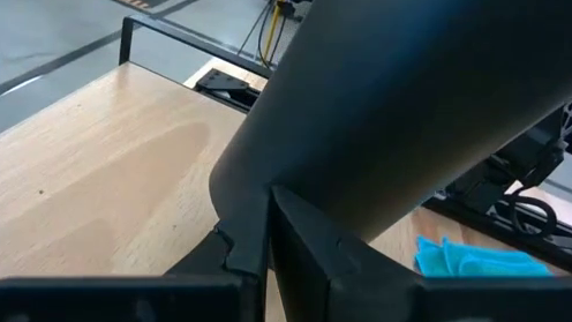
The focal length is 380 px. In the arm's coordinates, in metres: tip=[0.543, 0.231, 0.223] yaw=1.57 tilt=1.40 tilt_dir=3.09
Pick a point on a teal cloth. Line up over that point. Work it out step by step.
Teal cloth: pixel (448, 261)
Where the gripper would land: (229, 300)
Gap right in the picture ≈ 0.258 m
Gap up in the picture ≈ 0.177 m
Picture right, in the arm's axes = (cos(yaw), sin(yaw)) = (cos(1.57), sin(1.57)) = (0.001, 1.000)
Picture up, in the arm's axes = (-sin(yaw), cos(yaw)) = (-1.000, 0.001)
Move = gap right × picture right + gap up × picture up = 0.258 × (0.001, 1.000) + 0.177 × (-1.000, 0.001) = (-0.177, 0.258) m
Goal = tip + move = (0.543, 0.231) + (-0.177, 0.258) = (0.366, 0.489) m
Length of the move = √((-0.177)² + 0.258²) = 0.313 m
Already lined up (within 0.02 m)? 0.313 ≥ 0.02, so no
